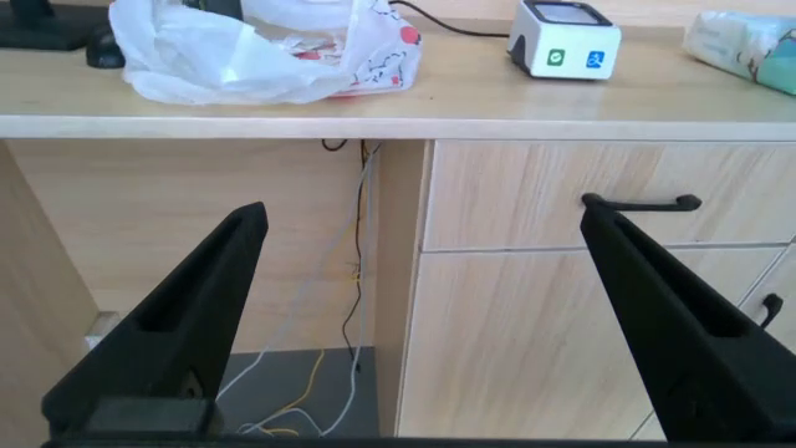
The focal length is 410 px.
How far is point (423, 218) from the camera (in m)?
0.422
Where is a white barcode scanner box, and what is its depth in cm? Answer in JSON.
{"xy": [565, 39], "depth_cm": 44.0}
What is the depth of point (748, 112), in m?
0.410
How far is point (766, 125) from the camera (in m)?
0.392
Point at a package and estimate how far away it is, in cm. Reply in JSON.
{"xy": [244, 55], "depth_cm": 28.1}
